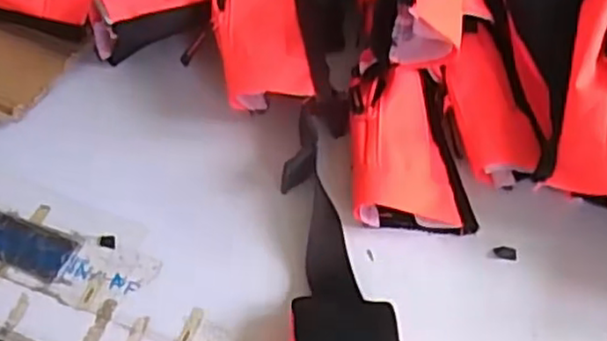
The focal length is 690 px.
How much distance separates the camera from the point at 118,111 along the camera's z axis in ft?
2.106

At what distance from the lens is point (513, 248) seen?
0.568 meters

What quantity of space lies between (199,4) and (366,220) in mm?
264

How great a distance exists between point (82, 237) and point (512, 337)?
34.0 centimetres

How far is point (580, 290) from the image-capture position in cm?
55.5

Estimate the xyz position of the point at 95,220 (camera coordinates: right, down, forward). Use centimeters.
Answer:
(-17.1, 4.1, 55.3)

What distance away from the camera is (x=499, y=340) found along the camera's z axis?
52.0cm

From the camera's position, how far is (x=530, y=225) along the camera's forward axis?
1.917 ft

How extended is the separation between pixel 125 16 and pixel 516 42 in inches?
13.94

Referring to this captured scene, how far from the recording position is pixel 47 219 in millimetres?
544

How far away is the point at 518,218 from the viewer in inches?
23.09

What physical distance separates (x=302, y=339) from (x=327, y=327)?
0.022 metres

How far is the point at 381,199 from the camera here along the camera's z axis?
1.833 feet

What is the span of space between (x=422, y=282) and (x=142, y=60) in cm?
34.2

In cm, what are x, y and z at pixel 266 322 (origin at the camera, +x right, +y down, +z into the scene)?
(-2.8, 11.2, 50.4)

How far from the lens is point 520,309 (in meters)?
0.537

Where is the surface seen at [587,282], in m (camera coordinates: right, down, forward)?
(0.225, 0.090, 0.560)

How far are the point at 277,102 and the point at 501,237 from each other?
226mm
